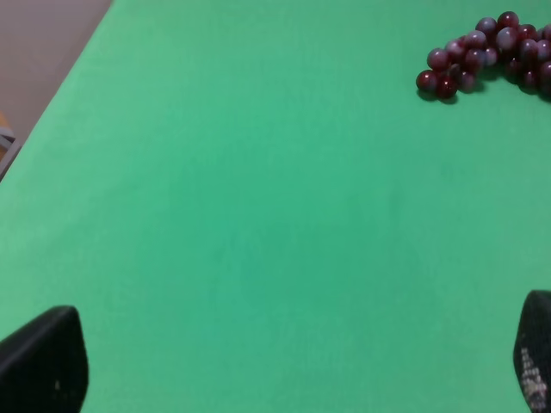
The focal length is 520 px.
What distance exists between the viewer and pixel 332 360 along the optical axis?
0.338m

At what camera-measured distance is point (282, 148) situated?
42.4 centimetres

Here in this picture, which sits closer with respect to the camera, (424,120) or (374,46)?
(424,120)

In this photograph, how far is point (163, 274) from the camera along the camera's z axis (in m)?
0.362

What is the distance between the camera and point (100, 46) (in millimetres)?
474

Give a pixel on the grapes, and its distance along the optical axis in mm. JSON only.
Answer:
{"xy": [485, 51], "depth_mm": 453}

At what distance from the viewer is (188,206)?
39.1 cm

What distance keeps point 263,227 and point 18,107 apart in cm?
32.5

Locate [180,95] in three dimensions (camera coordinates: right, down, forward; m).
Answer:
(-0.085, -0.097, 0.448)

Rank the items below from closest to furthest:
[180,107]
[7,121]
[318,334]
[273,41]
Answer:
[318,334] → [180,107] → [273,41] → [7,121]

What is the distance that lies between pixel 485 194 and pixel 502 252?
0.051 metres

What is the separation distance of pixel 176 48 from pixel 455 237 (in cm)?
29.3

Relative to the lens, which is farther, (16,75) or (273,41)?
(16,75)

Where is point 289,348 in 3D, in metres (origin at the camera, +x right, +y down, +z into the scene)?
(0.006, 0.090, 0.340)

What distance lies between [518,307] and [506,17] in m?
0.261

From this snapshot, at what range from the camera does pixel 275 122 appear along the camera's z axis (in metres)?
0.438

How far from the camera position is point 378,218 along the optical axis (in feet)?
1.293

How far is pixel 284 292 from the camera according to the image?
359 mm
